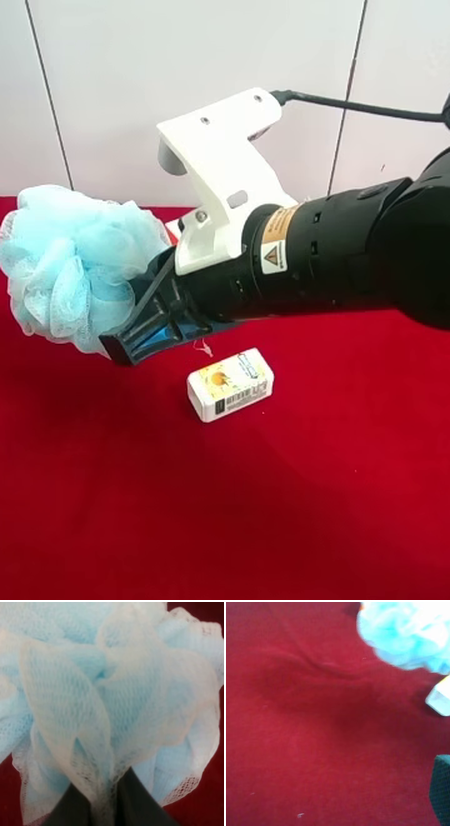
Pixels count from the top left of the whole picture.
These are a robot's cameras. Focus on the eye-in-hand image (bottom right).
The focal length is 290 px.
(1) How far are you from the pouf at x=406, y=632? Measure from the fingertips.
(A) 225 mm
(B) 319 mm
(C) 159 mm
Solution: (A) 225 mm
